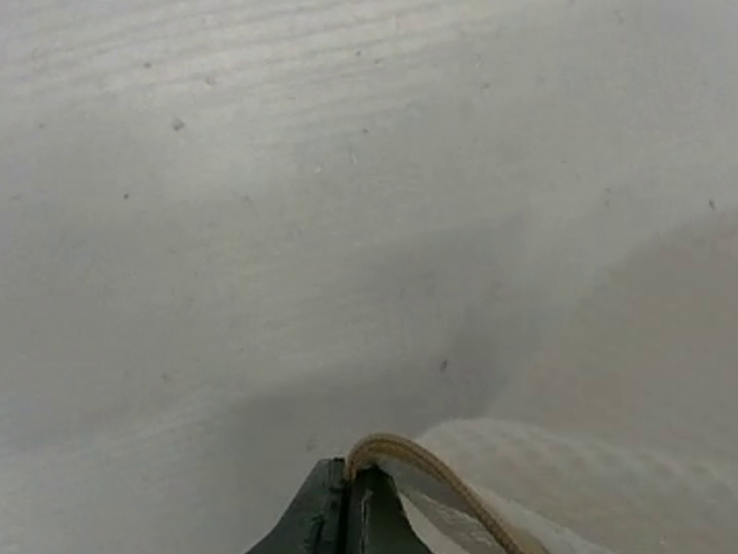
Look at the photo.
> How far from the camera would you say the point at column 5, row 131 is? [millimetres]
189 mm
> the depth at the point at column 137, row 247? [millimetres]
202 mm
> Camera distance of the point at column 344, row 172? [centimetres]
21.5 cm
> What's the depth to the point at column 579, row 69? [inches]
9.1 in
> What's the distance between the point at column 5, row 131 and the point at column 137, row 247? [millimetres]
39 mm
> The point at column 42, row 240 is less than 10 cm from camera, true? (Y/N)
N
